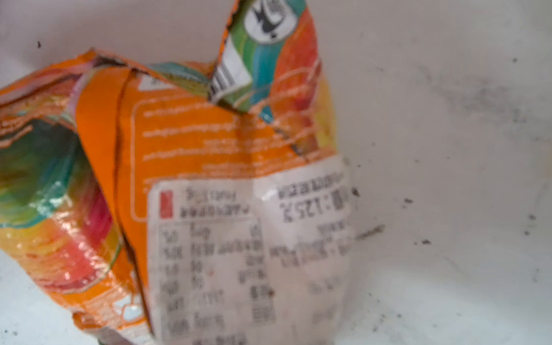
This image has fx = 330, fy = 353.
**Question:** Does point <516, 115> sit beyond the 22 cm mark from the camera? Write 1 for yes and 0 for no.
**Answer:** 0

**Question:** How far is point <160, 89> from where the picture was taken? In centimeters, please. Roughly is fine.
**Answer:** 7 cm.

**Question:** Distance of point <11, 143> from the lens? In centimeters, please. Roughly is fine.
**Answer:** The depth is 7 cm.

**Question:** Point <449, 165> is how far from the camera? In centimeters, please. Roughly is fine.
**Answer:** I'd say 11 cm.

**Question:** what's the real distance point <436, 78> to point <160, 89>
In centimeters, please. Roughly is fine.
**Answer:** approx 8 cm

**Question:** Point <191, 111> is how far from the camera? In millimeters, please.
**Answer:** Around 70 mm.

